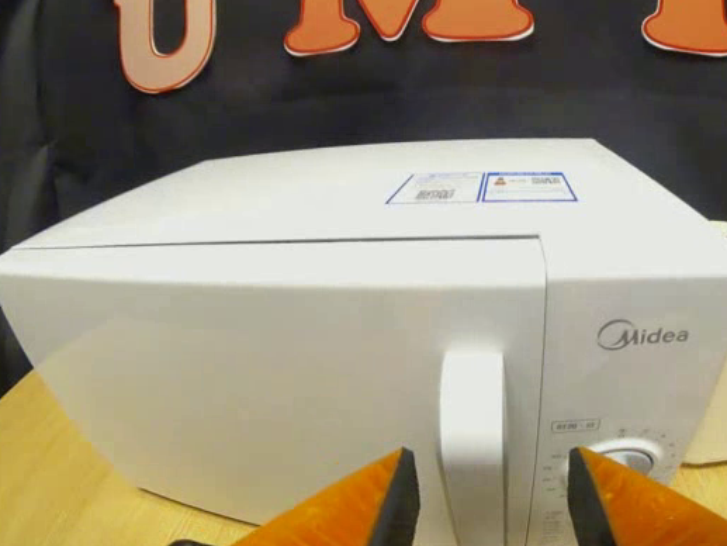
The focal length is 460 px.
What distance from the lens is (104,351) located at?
21.2cm

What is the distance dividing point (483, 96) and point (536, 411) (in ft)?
1.785

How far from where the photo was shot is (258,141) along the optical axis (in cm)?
71.1

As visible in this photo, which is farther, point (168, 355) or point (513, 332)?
point (168, 355)

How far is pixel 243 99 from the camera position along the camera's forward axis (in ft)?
2.245

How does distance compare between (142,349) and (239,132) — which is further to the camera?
(239,132)

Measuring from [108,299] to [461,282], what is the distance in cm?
15.2

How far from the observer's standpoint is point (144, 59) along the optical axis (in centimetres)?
70.6

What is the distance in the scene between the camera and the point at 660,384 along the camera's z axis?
13.6 centimetres

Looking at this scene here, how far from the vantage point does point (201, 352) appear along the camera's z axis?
18.5 cm

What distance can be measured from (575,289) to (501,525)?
12.3cm

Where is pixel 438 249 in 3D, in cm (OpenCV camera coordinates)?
(2.3, -0.8, 14.3)

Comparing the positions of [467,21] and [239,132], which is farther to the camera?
[239,132]

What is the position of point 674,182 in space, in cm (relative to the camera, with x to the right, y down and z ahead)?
(43.2, -15.3, 53.4)

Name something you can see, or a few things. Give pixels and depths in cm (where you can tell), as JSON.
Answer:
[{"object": "dial", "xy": [630, 453], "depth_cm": 15.6}, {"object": "white microwave", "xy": [304, 335], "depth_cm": 15.9}, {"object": "round wooden table", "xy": [24, 474]}]

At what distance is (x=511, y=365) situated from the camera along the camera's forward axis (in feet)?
0.475

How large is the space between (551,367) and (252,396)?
0.125 meters

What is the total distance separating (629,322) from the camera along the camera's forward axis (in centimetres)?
12.6
